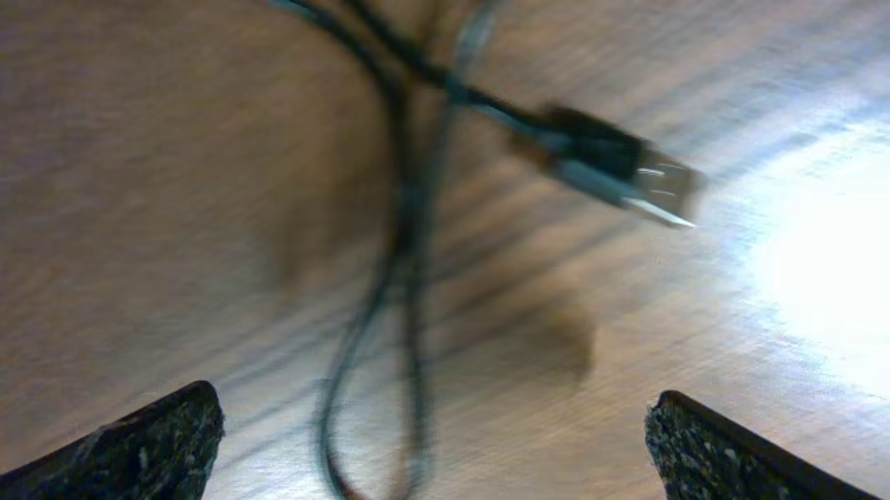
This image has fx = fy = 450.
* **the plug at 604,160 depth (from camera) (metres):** 0.09
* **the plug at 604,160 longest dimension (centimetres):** 4
